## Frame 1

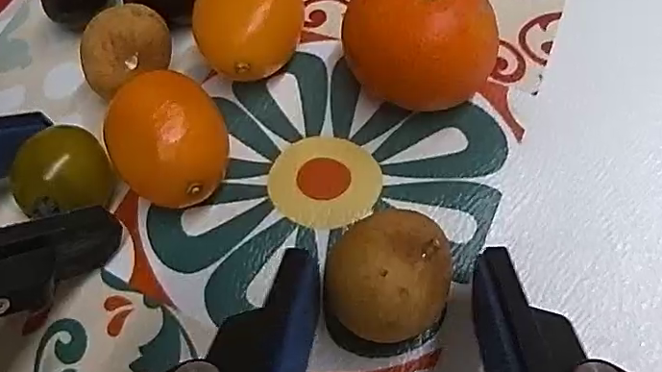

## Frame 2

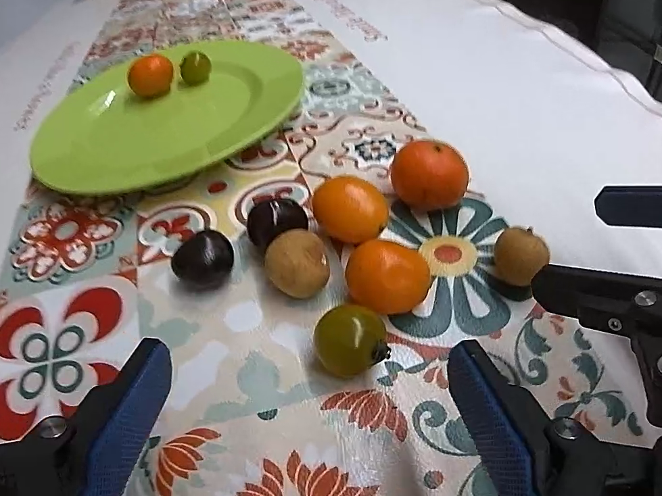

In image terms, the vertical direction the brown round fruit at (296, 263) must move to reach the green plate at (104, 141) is up.
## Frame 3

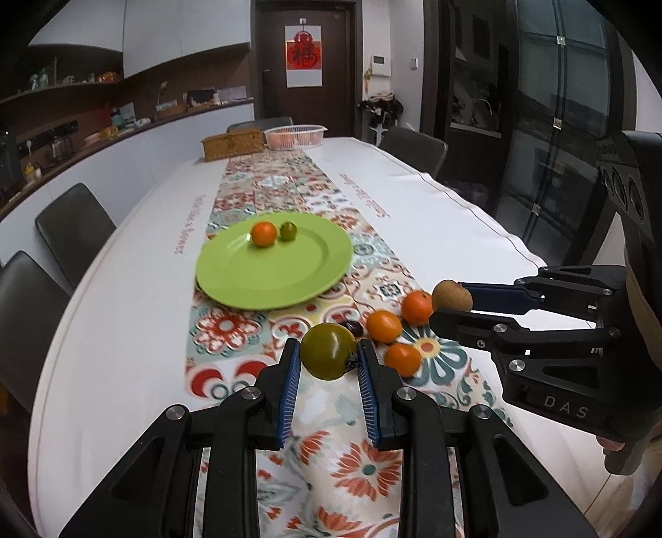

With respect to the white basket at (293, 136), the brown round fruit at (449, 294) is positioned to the right in the frame.
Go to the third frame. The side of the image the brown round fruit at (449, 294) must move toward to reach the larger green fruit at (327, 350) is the left.
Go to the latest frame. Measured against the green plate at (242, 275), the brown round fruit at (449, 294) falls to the right in the image.
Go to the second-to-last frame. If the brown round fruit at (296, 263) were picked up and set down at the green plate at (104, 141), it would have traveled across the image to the left.
